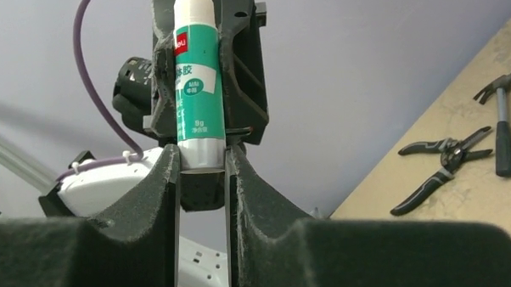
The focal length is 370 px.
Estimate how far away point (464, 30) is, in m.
0.636
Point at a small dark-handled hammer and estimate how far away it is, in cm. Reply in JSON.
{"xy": [499, 87], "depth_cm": 49.3}
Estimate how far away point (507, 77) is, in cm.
49.0
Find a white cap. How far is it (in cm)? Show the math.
Position in the image: (194, 2)
Edge pixels: (174, 10), (213, 8)
Size in the image = sqrt((213 - 174)**2 + (10 - 8)**2) = 39 px
Real size ~ 1.7 cm
Depth = focal length * real size / size in the image = 370 * 1.7 / 39 = 16.1 cm
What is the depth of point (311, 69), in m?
0.694
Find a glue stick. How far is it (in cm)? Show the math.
Position in the image: (199, 98)
Edge pixels: (175, 83), (221, 81)
Size in the image = sqrt((221 - 175)**2 + (83 - 81)**2) = 46 px
Real size ~ 1.8 cm
Depth = focal length * real size / size in the image = 370 * 1.8 / 46 = 14.5 cm
